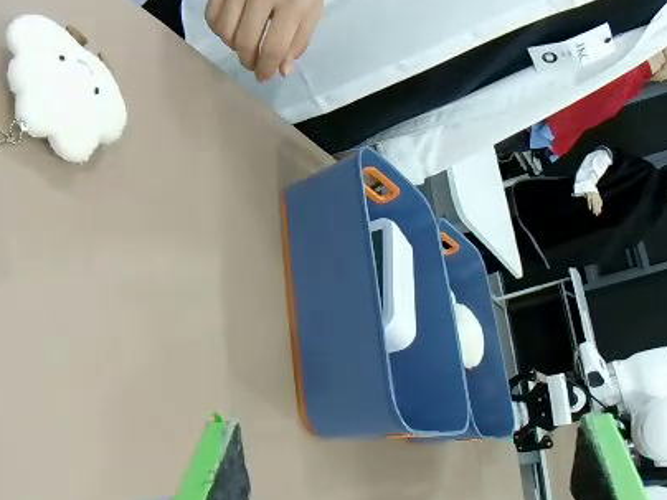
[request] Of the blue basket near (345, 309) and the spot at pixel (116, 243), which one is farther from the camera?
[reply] the blue basket near (345, 309)
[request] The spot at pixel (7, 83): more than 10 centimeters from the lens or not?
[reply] yes
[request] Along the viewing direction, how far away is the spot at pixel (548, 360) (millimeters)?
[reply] approx. 4940 millimeters
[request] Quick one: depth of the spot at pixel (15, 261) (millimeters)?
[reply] approx. 312 millimeters
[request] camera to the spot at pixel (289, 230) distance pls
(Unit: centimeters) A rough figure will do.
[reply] approx. 58 centimeters
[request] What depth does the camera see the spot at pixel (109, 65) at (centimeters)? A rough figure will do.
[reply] approx. 42 centimeters
